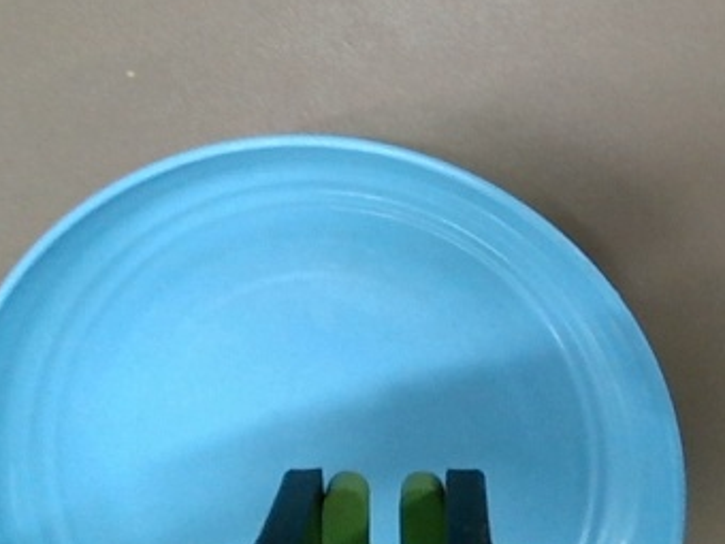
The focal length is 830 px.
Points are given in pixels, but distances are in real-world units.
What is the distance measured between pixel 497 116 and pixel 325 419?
0.324ft

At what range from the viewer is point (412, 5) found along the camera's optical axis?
22.0 cm

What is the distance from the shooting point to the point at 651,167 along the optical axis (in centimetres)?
22.1

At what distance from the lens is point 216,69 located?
23.0 centimetres

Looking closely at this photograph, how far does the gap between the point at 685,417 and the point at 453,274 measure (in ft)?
0.261

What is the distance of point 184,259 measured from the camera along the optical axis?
235mm

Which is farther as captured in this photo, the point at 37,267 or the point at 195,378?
the point at 195,378

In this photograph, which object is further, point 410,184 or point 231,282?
point 231,282

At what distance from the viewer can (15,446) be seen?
0.806 feet

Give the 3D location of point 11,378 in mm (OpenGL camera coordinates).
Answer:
(-96, -29, -239)

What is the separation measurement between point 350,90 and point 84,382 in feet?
0.370

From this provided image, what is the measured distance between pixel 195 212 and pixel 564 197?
0.101 m

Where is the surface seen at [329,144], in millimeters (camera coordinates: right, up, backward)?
(-8, 32, -205)

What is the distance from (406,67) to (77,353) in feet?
0.403

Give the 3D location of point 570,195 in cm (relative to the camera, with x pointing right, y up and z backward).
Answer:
(5.8, 2.1, -22.5)

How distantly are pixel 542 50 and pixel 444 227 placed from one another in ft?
0.181

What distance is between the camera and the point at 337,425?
0.795 ft

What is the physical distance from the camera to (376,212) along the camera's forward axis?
0.735ft

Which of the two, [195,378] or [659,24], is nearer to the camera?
[659,24]

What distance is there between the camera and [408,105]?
0.739 feet

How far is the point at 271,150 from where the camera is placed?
0.688ft
